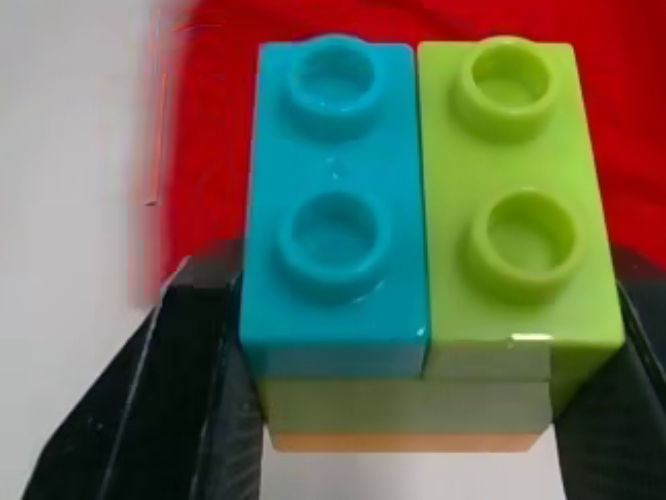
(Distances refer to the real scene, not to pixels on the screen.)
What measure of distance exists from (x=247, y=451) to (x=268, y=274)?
0.052 feet

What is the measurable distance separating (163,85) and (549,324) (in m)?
0.206

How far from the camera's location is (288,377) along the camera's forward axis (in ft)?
0.253

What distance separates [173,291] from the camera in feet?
0.252

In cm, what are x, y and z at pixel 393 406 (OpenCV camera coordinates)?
(0.6, 1.6, 8.4)

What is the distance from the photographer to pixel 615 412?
70mm

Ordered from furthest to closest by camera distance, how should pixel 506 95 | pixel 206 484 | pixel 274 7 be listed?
pixel 274 7
pixel 506 95
pixel 206 484

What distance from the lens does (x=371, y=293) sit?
0.071 metres

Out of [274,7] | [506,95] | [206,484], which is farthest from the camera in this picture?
[274,7]

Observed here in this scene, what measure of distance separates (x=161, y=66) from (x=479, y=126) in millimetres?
201

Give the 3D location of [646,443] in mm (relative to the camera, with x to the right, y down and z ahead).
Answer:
(25, 15, 64)

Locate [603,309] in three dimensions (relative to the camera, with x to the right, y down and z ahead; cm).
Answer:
(2.3, 0.5, 7.0)

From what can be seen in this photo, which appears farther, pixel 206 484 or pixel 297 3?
pixel 297 3

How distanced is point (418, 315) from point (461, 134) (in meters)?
0.020

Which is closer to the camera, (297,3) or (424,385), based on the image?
(424,385)

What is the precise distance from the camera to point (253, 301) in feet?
0.235

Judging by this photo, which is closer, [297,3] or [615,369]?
[615,369]

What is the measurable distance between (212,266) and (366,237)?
18 millimetres

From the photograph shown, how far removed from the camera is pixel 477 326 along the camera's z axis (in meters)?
0.070

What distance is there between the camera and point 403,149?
3.07 inches

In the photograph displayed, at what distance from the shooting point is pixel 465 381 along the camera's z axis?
77mm

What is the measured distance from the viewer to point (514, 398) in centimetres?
8.1
